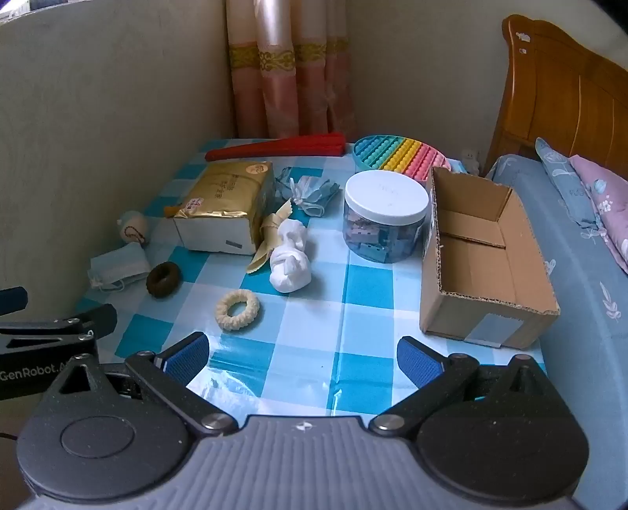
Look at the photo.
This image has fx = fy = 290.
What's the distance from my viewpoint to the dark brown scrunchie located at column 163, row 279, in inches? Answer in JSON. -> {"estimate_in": 12.8}
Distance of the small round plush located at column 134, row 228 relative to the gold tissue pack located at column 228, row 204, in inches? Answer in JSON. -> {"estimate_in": 5.8}
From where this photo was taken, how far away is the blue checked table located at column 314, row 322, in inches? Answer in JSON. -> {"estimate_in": 11.3}
